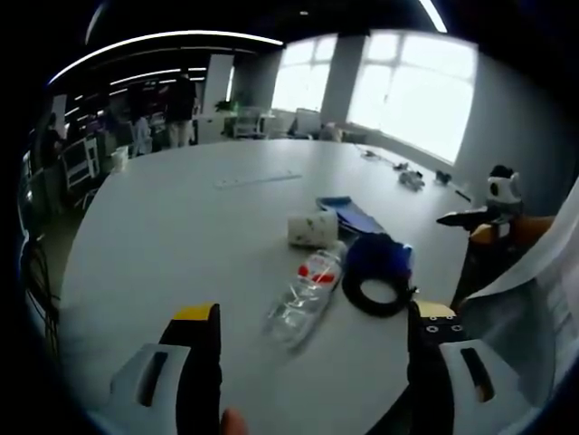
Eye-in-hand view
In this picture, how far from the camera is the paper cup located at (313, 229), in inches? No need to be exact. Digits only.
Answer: 12
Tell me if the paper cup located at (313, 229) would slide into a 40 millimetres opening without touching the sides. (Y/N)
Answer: N
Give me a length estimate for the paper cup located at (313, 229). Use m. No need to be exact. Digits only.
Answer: 0.08
